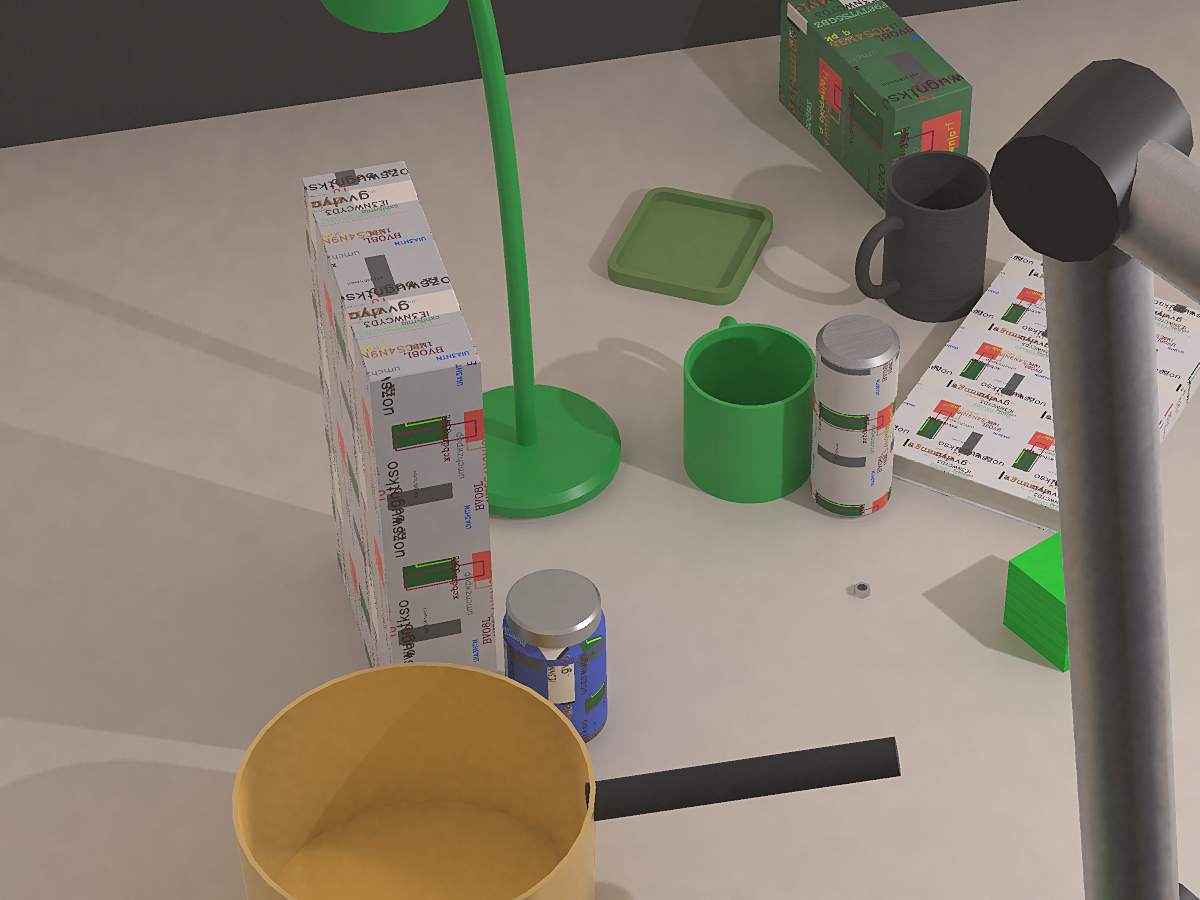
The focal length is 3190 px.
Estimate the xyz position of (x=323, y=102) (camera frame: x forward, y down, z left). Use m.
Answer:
(2.445, -0.267, 0.212)

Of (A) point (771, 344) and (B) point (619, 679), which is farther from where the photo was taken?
(A) point (771, 344)

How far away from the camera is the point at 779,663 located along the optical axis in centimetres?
198.3

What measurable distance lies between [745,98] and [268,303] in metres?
0.424

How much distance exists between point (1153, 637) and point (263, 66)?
110.0 centimetres

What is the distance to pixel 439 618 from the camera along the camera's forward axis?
6.052 ft

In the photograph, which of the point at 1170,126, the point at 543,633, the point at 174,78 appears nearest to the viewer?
the point at 1170,126

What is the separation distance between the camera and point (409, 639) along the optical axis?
1849 millimetres

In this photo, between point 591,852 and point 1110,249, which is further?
point 591,852

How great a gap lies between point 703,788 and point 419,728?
200mm

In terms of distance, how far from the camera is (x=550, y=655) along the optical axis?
1871mm

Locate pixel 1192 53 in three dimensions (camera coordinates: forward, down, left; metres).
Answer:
(2.476, -0.308, -0.460)

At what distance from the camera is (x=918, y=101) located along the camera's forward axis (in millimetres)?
2269

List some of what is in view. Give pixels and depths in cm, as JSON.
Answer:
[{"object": "mug", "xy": [746, 435], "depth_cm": 205.5}, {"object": "box", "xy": [869, 87], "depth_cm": 228.8}]

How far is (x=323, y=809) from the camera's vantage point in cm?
186.8

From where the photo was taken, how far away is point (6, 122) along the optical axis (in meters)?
2.393

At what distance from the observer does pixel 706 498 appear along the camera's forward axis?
2.098 metres

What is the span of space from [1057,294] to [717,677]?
0.617m
